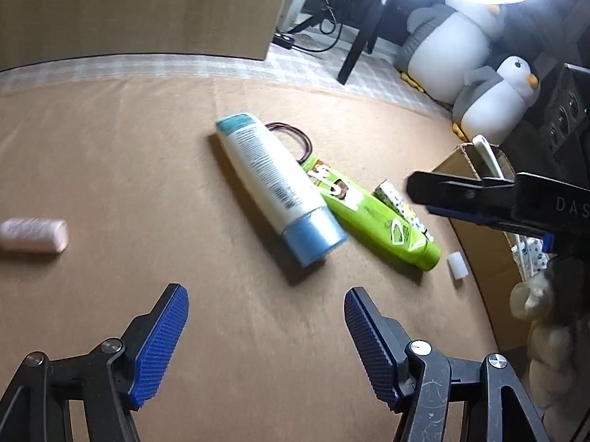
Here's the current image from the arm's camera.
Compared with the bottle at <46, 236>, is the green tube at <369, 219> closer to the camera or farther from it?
farther
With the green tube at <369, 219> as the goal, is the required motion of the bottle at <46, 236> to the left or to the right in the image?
right
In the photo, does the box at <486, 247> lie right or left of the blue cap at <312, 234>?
right
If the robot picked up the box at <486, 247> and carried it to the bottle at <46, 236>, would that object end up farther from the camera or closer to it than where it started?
closer
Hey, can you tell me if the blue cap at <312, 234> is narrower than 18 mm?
No
